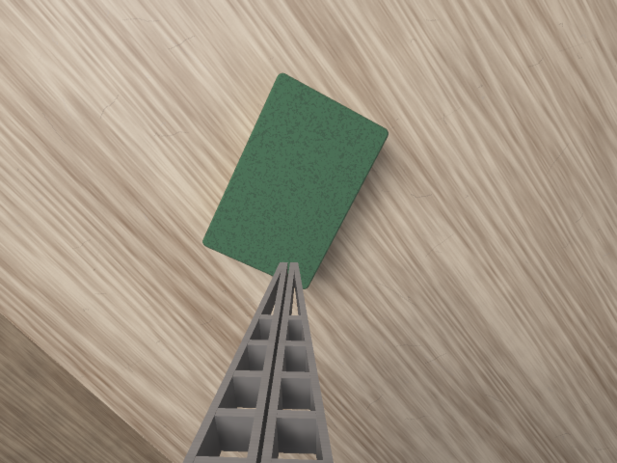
Can you estimate how far pixel (281, 59) is from the sponge at (294, 180)?
I get 68 millimetres.
depth of pixel (315, 331)
Roughly 238 millimetres from the viewpoint.
For my depth test, please say which of pixel (56, 402) and pixel (146, 26) is the farther object.
That would be pixel (56, 402).
Estimate the camera's range to pixel (426, 170).
Estimated at 218 millimetres.
